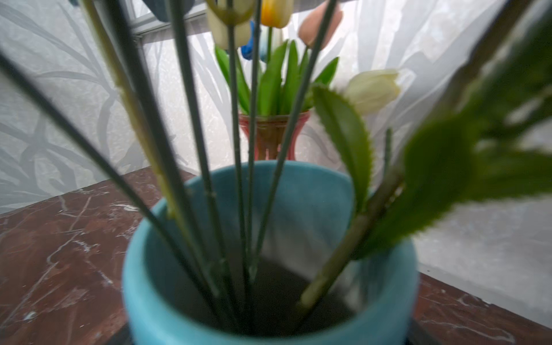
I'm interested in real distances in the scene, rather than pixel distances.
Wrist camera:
Input: Calculate the distance from pixel column 277, row 111 to pixel column 440, row 306. Reply in plain English.
Output: I get 30.7 centimetres.
Input: distance pixel column 399, row 21 and pixel column 454, row 21
Reply in plain English.
Output: About 5.7 centimetres, straight-line.
Input: Depth to pixel column 462, row 31, please. Reply in plain English.
Output: 22.5 centimetres.
Input: I need to know which of pixel column 95, row 193 and pixel column 399, row 21 is farther from the camera. Reply in plain English.
Output: I think pixel column 95, row 193.
